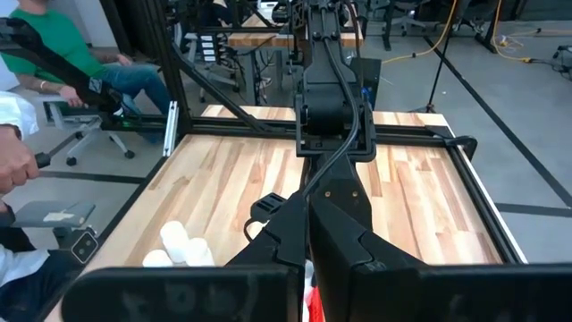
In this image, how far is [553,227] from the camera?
158.7 cm

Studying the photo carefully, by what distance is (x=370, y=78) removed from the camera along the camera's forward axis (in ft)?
6.783

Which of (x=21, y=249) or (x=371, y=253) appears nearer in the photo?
(x=371, y=253)

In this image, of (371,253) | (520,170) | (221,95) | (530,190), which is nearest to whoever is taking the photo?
(371,253)

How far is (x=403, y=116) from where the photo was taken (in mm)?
895

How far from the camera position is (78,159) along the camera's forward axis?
7.064 ft

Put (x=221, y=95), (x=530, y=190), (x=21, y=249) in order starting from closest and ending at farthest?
(x=221, y=95), (x=21, y=249), (x=530, y=190)

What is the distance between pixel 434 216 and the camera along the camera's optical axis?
1.915ft

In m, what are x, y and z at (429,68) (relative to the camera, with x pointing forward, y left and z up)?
(3.551, -1.783, 1.105)

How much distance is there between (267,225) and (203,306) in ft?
0.143

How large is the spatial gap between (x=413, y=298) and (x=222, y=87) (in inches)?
123.98

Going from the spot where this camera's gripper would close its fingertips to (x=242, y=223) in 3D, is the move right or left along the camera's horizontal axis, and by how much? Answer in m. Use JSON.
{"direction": "left", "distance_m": 0.094}

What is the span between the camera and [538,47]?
12.761ft

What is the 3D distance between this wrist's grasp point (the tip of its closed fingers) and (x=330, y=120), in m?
0.199

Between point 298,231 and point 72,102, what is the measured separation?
7.060 feet

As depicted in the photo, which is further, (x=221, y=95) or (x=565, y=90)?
(x=565, y=90)

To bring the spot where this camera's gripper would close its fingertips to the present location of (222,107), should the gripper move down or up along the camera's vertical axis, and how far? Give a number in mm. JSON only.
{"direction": "up", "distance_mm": 188}

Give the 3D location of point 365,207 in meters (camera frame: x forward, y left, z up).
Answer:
(0.297, -0.082, -0.049)

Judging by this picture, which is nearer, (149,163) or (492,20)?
(149,163)

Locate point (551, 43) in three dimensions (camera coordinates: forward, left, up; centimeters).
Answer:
(400.5, -371.8, 159.5)

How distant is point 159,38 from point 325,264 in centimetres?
75.8

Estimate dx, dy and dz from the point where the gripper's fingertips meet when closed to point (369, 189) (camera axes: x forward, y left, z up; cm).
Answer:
(54.5, -18.1, -5.0)

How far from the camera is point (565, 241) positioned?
151.6 cm

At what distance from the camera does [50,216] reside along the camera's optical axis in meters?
0.922

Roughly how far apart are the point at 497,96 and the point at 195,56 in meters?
2.929

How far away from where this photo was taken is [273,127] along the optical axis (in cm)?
83.6

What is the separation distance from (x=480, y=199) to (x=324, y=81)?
1.623 feet
